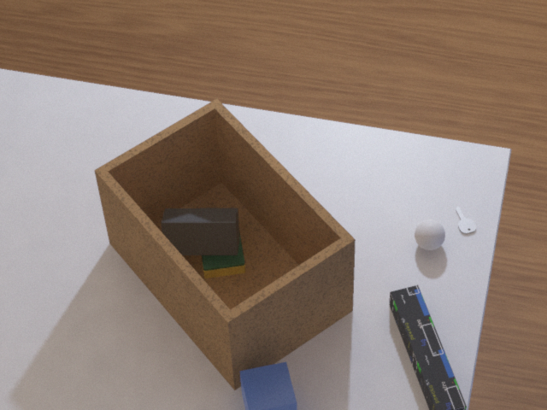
Tell me the distance from the viewpoint to the ball located at [430, 235].
1.98 m
What's the depth to the key located at [465, 223]?
2.04 m
Need depth of the spot at [346, 301] from the camera.
1.93 m
Would you say the block located at [202, 231] lies more than 1 m from where the camera is?
Yes
Tell me the distance between the block located at [202, 231] and the spot at [346, 301].
0.22 m
Checking: how far is the spot at [314, 319] from my camera right now?
1.90 m
